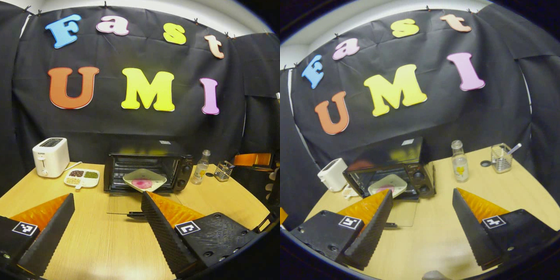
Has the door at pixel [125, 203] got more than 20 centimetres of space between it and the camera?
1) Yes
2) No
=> 1
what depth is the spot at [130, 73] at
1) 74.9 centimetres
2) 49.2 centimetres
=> 1
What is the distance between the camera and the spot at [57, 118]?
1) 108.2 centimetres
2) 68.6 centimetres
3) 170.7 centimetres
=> 2
